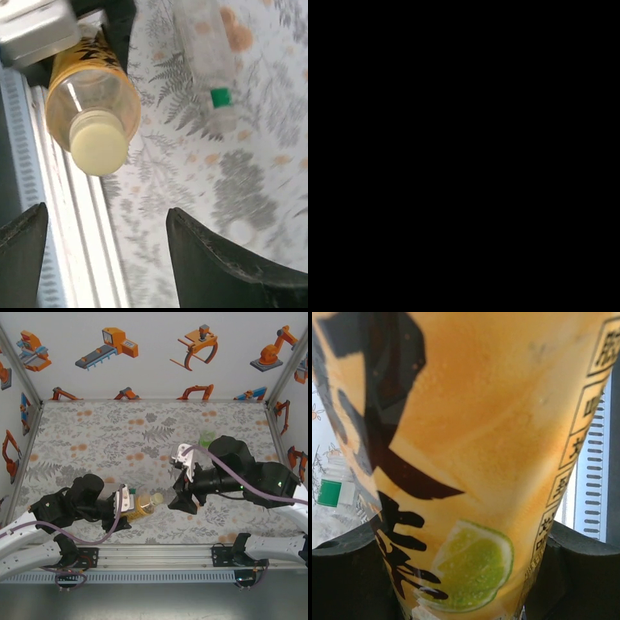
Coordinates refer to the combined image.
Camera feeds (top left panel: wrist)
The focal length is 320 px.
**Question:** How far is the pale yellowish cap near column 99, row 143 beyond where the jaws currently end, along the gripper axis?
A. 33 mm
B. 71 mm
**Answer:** A

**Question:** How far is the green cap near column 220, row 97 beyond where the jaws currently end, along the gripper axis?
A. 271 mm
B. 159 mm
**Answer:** A

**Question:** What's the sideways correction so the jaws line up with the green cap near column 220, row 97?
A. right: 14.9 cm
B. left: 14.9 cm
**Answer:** A

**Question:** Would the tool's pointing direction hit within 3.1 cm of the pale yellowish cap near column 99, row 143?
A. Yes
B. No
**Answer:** A

